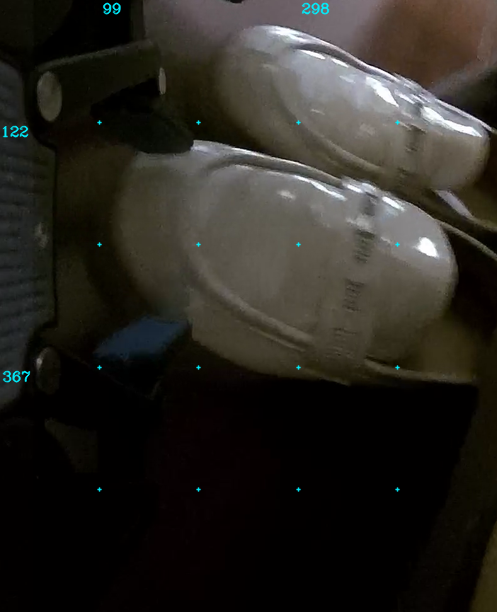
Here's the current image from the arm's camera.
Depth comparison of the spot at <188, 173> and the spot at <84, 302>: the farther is the spot at <84, 302>.
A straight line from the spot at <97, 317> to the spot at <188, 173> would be 7 centimeters long.
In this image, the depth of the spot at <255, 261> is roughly 15 centimeters.
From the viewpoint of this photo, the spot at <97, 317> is 18 centimeters away.
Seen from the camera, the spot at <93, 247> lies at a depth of 18 centimeters.
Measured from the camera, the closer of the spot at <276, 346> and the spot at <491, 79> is the spot at <276, 346>.
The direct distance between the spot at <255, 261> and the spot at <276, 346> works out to 3 centimeters.
